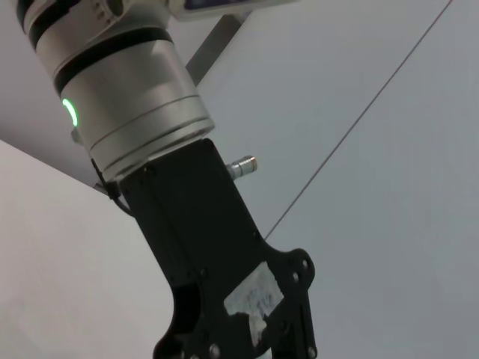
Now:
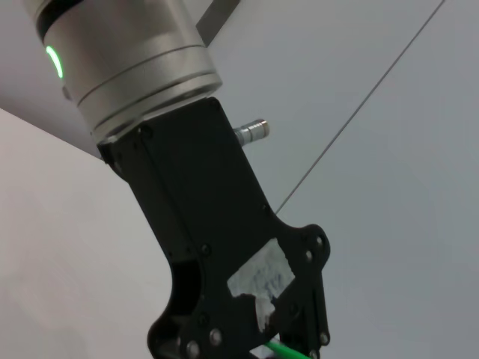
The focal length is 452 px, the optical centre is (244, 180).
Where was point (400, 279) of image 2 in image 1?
[386, 301]
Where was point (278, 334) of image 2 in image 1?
[270, 348]
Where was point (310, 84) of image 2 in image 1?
[293, 116]
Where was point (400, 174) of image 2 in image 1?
[382, 200]
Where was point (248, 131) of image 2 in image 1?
[238, 166]
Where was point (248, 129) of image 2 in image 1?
[239, 164]
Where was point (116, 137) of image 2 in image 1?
[123, 175]
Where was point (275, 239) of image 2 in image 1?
[265, 263]
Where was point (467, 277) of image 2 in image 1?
[450, 296]
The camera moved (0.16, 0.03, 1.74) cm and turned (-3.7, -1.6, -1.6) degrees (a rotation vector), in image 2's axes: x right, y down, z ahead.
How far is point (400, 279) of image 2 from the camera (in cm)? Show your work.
In image 1: (386, 301)
Lens distortion: small
Corrected for the turn = (386, 301) rotated by (3.7, 1.6, 1.6) degrees = (395, 275)
Disparity in x = 395 − 400 = -5 px, too small to triangulate
Estimated depth ≈ 41.3 cm
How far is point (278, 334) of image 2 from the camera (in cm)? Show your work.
In image 1: (270, 348)
Lens distortion: small
Corrected for the turn = (270, 348) rotated by (3.7, 1.6, 1.6) degrees = (278, 317)
Disparity in y = 317 − 334 = -17 px
Pixels from centre = 317 − 180 = 137 px
Depth = (focal length × move down − pixels from centre × move ahead) / disparity = (452 × 0.03 − 137 × 1.74) / (-17) = (13.56 − 238.38) / (-17) = -224.82 / (-17) = 13.2 cm
